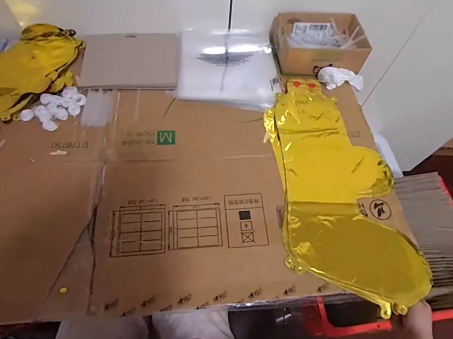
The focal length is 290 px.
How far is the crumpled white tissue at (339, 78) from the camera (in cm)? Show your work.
Edge pixels: (317, 78), (363, 79)
Actual span ≈ 10.0 cm
Apparent span = √((363 - 317)² + (79 - 78)²) = 46 px
Depth = focal length · actual span / apparent span = 290 · 10.0 / 46 = 63.0 cm
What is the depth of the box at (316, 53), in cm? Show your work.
Edge pixels: (270, 43), (370, 43)
Actual span ≈ 22.3 cm
Apparent span = 370 - 270 = 100 px
Depth = focal length · actual span / apparent span = 290 · 22.3 / 100 = 64.7 cm
